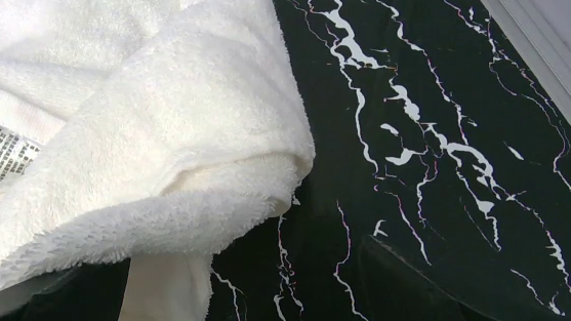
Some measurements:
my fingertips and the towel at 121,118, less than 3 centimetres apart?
No.
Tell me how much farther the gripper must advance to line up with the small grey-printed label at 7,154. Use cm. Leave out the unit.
5.9
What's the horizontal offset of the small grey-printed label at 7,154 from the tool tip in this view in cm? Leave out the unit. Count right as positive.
-11.5
